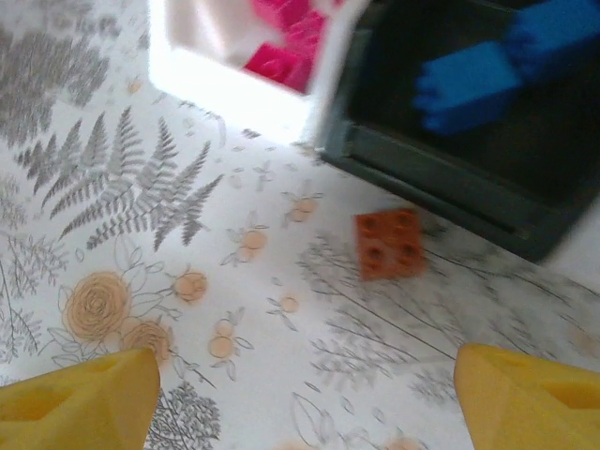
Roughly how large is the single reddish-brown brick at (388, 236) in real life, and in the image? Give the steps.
True span ≈ 3.5 cm
Edges: (384, 210), (395, 278)
Span in pixels = √((395 - 384)² + (278 - 210)²) = 69 px
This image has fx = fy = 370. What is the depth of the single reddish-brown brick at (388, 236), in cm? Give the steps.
Depth = focal length · true span / span in pixels = 370 · 3.5 / 69 = 18.8 cm
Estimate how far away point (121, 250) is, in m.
0.223
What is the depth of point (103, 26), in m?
0.297
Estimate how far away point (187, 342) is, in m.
0.198
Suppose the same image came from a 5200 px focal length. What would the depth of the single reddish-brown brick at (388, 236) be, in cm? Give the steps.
Depth = focal length · true span / span in pixels = 5200 · 3.5 / 69 = 263.8 cm
